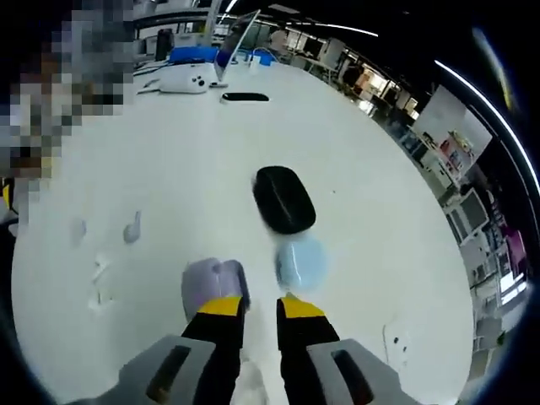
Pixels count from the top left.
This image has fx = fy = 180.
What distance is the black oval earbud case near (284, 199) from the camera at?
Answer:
approx. 190 millimeters
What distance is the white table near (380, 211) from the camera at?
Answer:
approx. 267 millimeters
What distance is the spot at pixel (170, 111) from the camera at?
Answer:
approx. 281 millimeters
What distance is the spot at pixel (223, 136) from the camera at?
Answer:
approx. 264 millimeters
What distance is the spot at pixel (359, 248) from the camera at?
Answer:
approx. 210 millimeters
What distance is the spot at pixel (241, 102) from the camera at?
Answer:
approx. 357 millimeters
